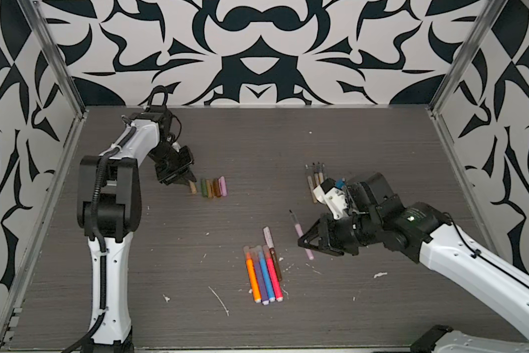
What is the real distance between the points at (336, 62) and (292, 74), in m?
0.135
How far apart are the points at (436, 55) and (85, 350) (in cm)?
116.3
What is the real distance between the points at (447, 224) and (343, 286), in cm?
38.5
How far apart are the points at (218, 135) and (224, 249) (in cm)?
41.1
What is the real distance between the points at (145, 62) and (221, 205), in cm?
49.5
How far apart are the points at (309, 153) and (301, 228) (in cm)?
38.3
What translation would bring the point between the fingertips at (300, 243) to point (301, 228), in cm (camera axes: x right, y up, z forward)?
0.5, 2.8, 1.4
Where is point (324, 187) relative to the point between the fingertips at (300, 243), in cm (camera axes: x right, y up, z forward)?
4.6, 11.6, -1.2
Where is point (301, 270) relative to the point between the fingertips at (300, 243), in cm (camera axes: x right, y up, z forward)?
2.2, -9.7, 12.3
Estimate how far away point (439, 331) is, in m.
0.683
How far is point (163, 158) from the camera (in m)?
0.900
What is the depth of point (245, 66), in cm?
115.5
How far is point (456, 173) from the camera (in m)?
1.113
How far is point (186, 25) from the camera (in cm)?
105.3
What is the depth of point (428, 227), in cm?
55.6
